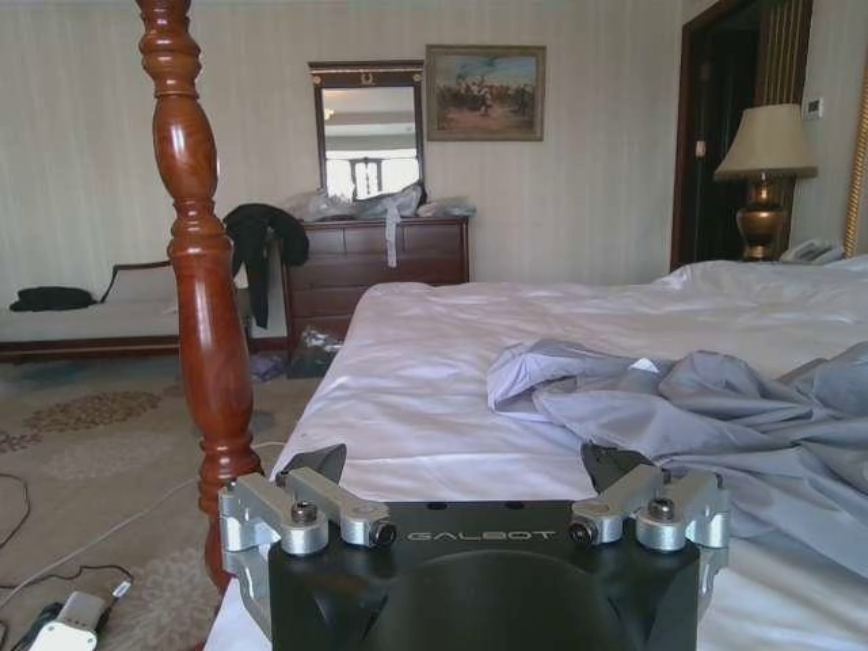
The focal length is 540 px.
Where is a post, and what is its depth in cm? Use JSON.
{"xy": [197, 270], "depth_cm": 74.5}
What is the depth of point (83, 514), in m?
1.662
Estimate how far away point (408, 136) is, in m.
3.630
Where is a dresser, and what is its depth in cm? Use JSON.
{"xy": [373, 265], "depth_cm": 333.0}
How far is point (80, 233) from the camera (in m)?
3.623
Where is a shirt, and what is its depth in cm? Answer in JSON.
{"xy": [678, 415], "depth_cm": 44.6}
